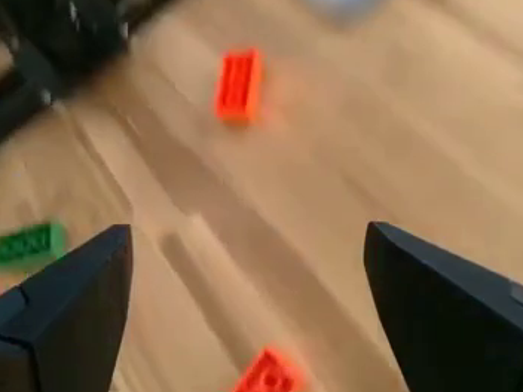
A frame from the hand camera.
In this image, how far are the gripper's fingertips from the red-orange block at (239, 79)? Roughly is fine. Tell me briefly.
My estimate: 34 centimetres.
